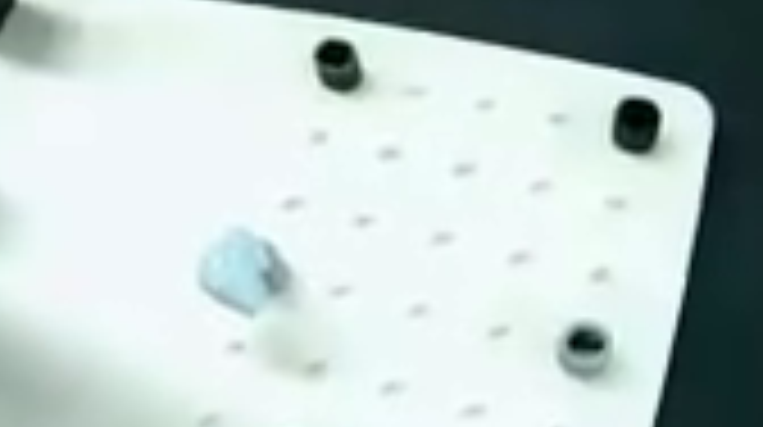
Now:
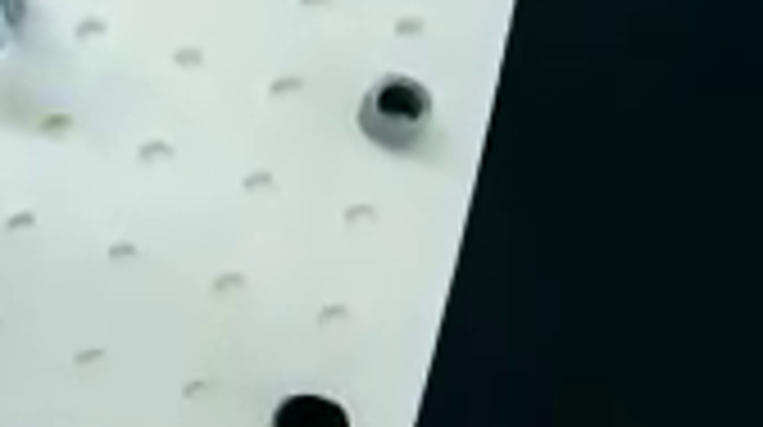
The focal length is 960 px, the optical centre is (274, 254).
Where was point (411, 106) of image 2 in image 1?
[596, 345]
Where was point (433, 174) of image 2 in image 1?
[619, 399]
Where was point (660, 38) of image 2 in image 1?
out of view
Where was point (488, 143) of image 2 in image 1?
[669, 370]
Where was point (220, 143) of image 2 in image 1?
[444, 382]
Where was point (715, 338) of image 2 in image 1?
out of view
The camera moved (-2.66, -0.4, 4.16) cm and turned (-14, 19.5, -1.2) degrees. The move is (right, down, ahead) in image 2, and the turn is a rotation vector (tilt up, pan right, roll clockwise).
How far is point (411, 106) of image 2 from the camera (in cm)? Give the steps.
Same point in image 1: (596, 345)
Lens distortion: too large to triangulate
Depth by eye ≈ 17.8 cm
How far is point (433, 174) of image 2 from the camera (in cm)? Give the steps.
Same point in image 1: (619, 399)
Lens distortion: too large to triangulate
Depth by eye ≈ 18.4 cm
